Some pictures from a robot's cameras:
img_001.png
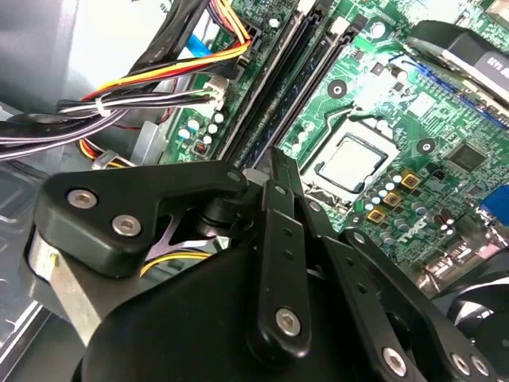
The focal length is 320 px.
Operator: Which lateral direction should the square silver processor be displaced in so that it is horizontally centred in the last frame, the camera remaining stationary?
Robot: left
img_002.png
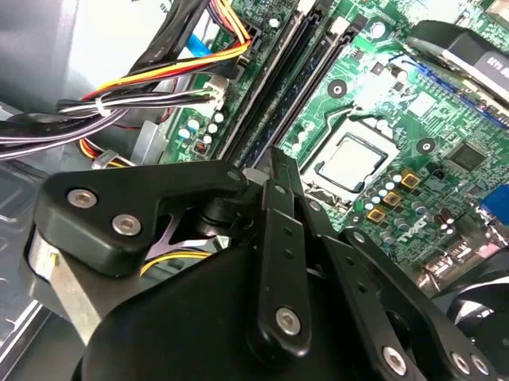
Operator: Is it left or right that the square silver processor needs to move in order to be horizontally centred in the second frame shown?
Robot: left
